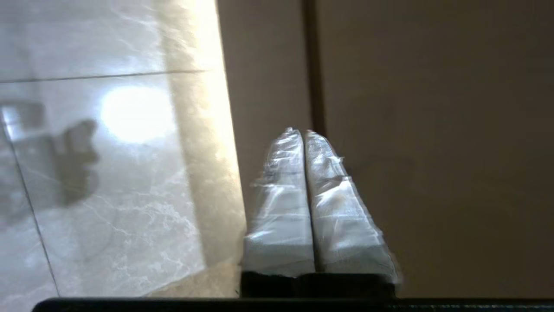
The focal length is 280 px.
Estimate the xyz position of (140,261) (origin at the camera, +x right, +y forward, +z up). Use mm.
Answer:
(-370, 741, -282)

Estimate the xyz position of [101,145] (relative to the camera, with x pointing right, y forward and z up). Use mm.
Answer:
(-421, 662, 26)

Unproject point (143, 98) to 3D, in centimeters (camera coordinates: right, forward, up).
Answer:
(-33.9, 70.1, 14.6)

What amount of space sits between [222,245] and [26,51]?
0.675 metres

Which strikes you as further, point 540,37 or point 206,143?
point 206,143

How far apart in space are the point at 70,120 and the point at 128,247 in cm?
34.2

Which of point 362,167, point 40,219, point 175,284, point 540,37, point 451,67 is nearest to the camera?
point 540,37

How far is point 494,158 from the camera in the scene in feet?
0.712

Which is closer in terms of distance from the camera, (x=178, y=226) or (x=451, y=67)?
(x=451, y=67)

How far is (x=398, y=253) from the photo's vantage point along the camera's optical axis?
0.314 metres

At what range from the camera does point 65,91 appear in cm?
61.1

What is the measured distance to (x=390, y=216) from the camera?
31.3 cm

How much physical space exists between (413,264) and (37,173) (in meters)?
0.740

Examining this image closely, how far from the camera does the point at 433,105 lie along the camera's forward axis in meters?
0.244

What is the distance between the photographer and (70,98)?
0.618 m

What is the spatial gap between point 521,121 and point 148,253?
2.680 ft

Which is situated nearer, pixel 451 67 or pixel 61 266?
pixel 451 67

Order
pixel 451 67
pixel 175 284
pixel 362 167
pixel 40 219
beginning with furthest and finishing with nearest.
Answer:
1. pixel 175 284
2. pixel 40 219
3. pixel 362 167
4. pixel 451 67

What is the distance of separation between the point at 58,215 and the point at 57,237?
0.051 metres

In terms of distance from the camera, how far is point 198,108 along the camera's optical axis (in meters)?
0.784

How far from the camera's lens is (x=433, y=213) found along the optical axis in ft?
0.889

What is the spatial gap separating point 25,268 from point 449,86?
854 mm

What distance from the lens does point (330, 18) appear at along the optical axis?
0.309m
